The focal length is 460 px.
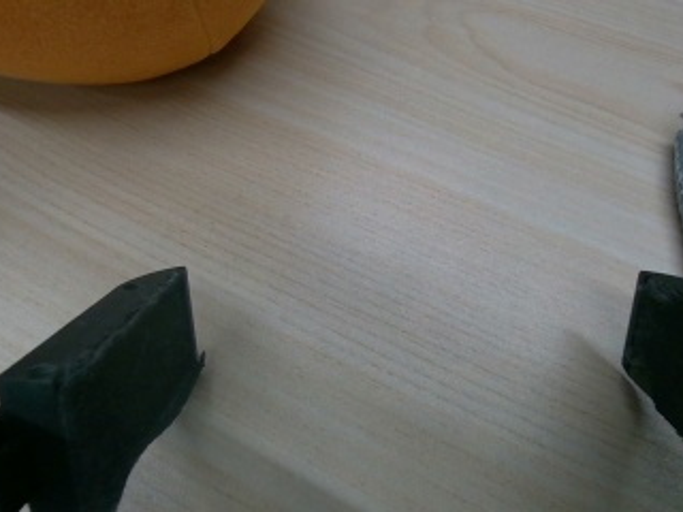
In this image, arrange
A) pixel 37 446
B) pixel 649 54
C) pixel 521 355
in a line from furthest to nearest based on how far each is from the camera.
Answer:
pixel 649 54
pixel 521 355
pixel 37 446

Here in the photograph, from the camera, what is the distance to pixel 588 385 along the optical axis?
9.7 centimetres

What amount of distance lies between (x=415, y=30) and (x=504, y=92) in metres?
0.038

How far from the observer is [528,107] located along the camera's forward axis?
13.4 centimetres

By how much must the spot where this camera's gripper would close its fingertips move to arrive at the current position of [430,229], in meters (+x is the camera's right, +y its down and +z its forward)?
(0.007, -0.015, 0.004)

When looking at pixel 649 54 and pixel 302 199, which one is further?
pixel 649 54

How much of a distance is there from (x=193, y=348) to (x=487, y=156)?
9.0 centimetres

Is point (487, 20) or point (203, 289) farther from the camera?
point (487, 20)

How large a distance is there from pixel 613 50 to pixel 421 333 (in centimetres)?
11.8

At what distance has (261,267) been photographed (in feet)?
0.368

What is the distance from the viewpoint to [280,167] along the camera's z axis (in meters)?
0.126

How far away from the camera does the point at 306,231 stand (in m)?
0.116

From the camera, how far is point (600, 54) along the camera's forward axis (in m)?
0.144

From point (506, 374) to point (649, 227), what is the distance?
5.7 centimetres

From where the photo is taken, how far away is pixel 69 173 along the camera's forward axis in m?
0.126

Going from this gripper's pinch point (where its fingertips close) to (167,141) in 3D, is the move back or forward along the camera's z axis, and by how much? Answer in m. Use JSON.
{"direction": "forward", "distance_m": 0.019}

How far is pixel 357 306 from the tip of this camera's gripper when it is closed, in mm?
13

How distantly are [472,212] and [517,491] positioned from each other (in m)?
0.065

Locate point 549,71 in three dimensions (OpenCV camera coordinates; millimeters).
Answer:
(65, -58, 141)

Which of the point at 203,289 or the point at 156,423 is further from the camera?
the point at 203,289

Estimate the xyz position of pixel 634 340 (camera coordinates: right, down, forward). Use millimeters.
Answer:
(55, 16, 83)

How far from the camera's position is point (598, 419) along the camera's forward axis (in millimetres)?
94

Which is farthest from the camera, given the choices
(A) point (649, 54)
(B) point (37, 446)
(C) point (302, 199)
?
(A) point (649, 54)

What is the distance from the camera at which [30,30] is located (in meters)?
0.107

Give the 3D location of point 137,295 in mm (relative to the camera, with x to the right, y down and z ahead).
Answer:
(-31, 6, 72)

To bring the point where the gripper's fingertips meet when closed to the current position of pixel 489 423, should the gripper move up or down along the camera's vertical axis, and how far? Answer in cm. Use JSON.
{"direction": "down", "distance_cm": 2.6}

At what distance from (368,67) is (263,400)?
0.336 feet
